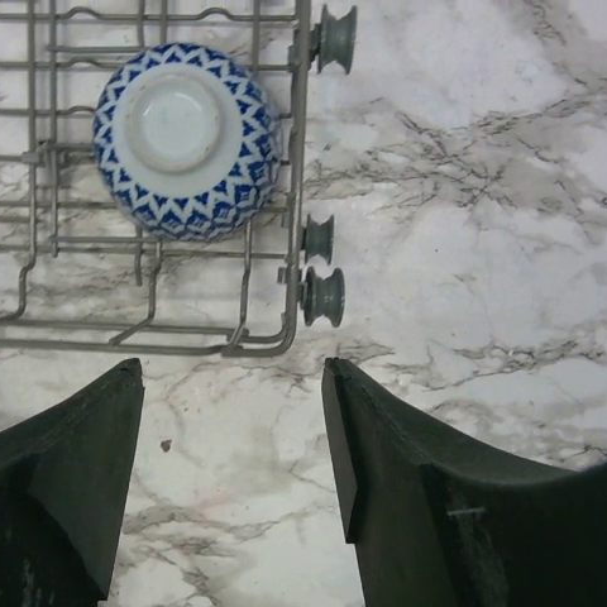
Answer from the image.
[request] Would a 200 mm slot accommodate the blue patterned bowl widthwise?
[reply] yep
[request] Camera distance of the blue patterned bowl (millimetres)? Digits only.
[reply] 250
